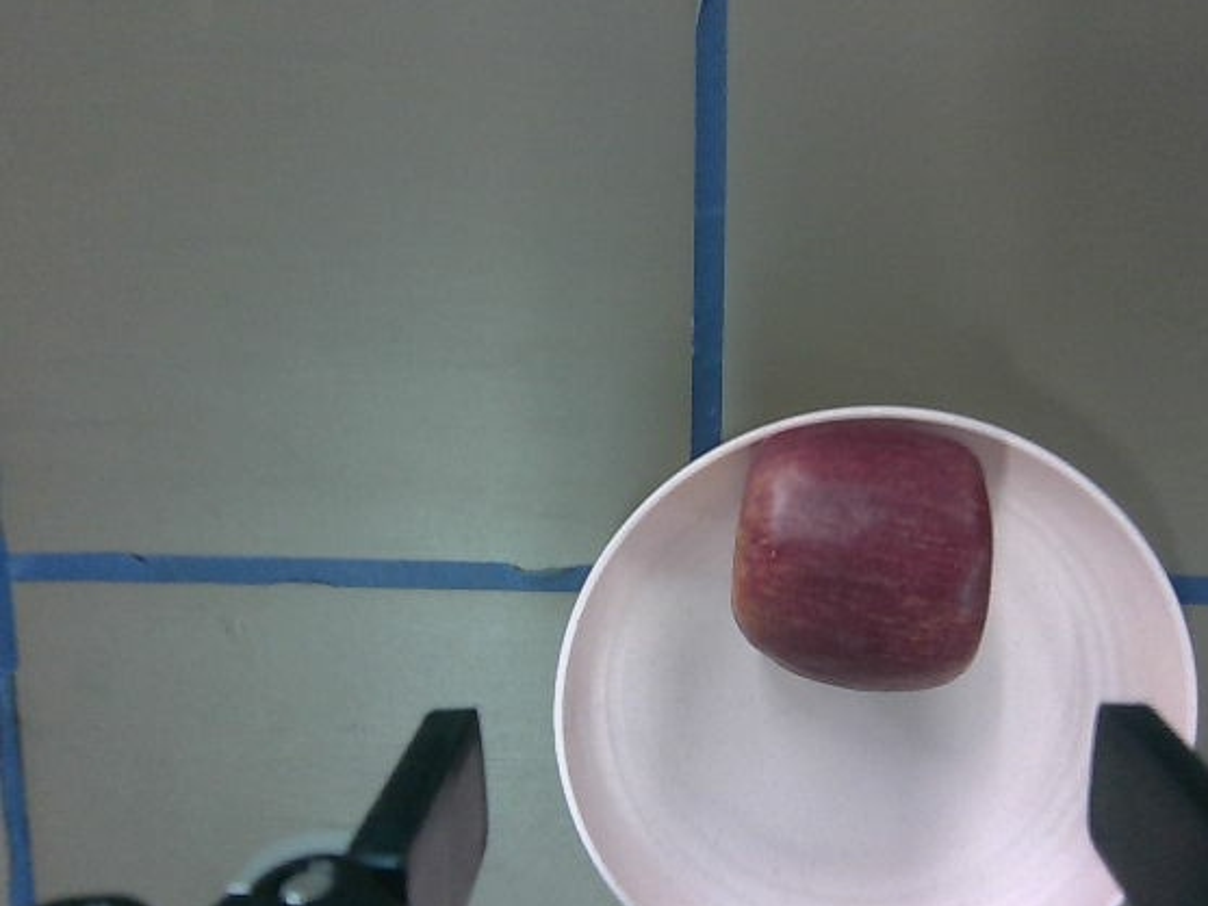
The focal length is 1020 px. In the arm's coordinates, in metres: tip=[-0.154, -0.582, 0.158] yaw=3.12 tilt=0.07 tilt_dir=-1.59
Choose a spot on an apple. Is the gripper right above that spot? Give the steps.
Apple: at (864, 519)
Going straight down, the gripper lands at: (766, 592)
Offset right in the picture ≈ 0.025 m
Offset up in the picture ≈ 0.019 m
Picture right, in the arm's axes = (cos(yaw), sin(yaw)) = (cos(3.12), sin(3.12)) = (-1.000, 0.022)
Picture up, in the arm's axes = (-sin(yaw), cos(yaw)) = (-0.022, -1.000)
Move = offset right · picture right + offset up · picture up = 0.025 · (-1.000, 0.022) + 0.019 · (-0.022, -1.000) = (-0.025, -0.018) m
Target = tip + move = (-0.154, -0.582) + (-0.025, -0.018) = (-0.179, -0.600) m
Length of the move = √((-0.025)² + (-0.018)²) = 0.031 m
Lined up (within 0.02 m)? 0.031 ≥ 0.02, so no
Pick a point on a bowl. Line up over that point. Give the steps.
Bowl: at (840, 850)
Going straight down, the gripper lands at: (766, 592)
Offset right in the picture ≈ 0.025 m
Offset up in the picture ≈ -0.108 m
Picture right, in the arm's axes = (cos(yaw), sin(yaw)) = (cos(3.12), sin(3.12)) = (-1.000, 0.022)
Picture up, in the arm's axes = (-sin(yaw), cos(yaw)) = (-0.022, -1.000)
Move = offset right · picture right + offset up · picture up = 0.025 · (-1.000, 0.022) + (-0.108) · (-0.022, -1.000) = (-0.023, 0.109) m
Target = tip + move = (-0.154, -0.582) + (-0.023, 0.109) = (-0.177, -0.473) m
Length of the move = √((-0.023)² + 0.109²) = 0.111 m
Already lined up (within 0.02 m)? 0.111 ≥ 0.02, so no
